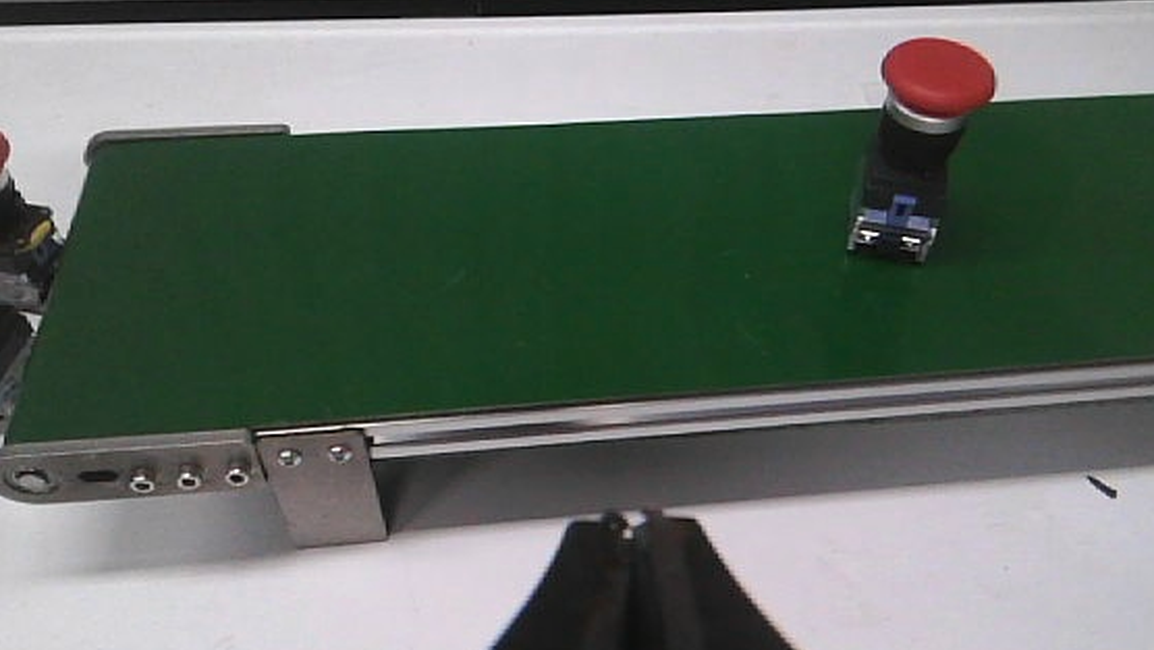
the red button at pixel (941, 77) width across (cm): 3.6
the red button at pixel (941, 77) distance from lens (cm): 34.7
